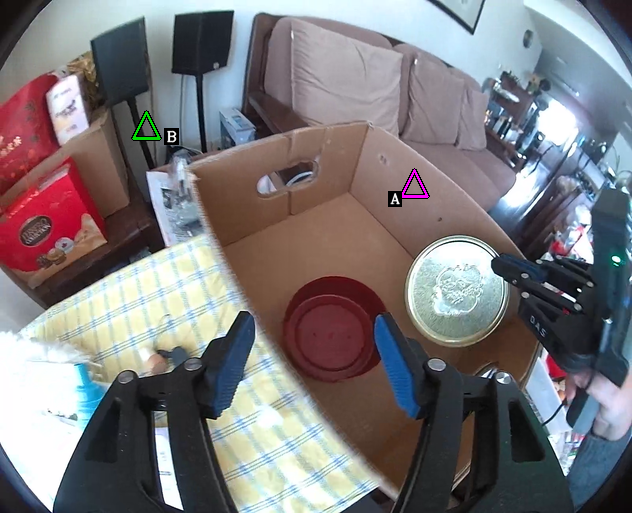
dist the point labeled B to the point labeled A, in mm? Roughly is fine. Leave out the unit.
902
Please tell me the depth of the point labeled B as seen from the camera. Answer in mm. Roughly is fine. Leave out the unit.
640
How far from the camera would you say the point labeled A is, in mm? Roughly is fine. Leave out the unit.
291
